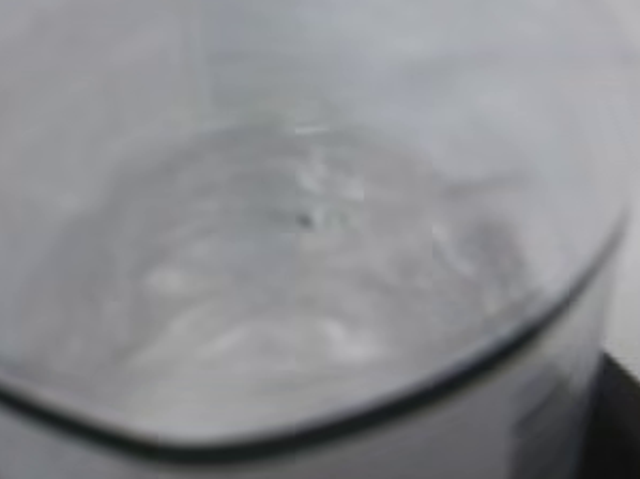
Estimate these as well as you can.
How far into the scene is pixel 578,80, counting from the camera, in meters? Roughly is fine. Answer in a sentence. From the lens, pixel 578,80 is about 0.32m away.
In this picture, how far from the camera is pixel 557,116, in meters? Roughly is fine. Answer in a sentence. Pixel 557,116 has a depth from the camera of 0.31m.
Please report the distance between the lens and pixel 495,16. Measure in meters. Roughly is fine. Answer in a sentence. Looking through the camera, pixel 495,16 is about 0.34m away.
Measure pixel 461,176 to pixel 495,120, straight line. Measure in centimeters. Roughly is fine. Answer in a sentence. The estimated distance from pixel 495,120 to pixel 461,176 is 3cm.
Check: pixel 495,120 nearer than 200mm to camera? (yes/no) no
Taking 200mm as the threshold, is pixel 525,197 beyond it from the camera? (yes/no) yes
